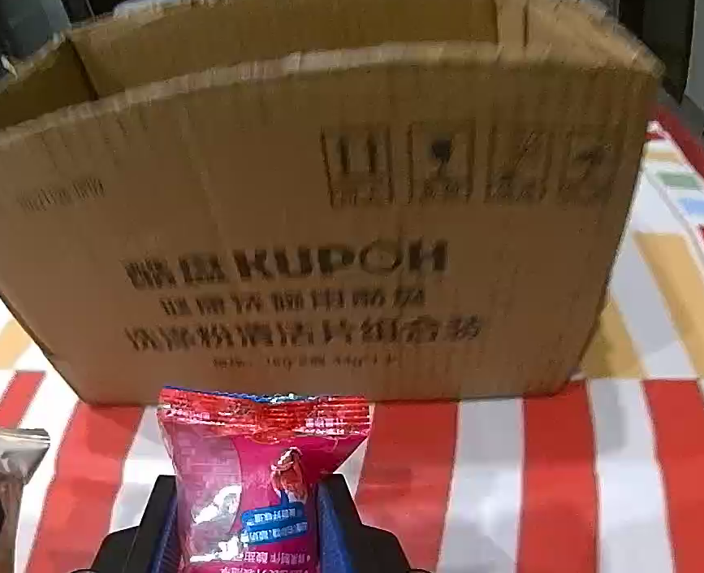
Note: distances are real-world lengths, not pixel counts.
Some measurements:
Measure how far the point at (673, 375) and the point at (645, 466) are from each other. Roughly is fine.
Answer: ~6 cm
the depth at the point at (611, 464)? Roughly is fine.
Answer: ~18 cm
Pick the farther one: the point at (673, 375) or the point at (602, 225).
Answer: the point at (673, 375)
Work out which of the point at (327, 470) and the point at (645, 466) is closer to the camera.
Answer: the point at (327, 470)
Depth estimate for the point at (261, 223), please. Roughly is fine.
Answer: ~14 cm
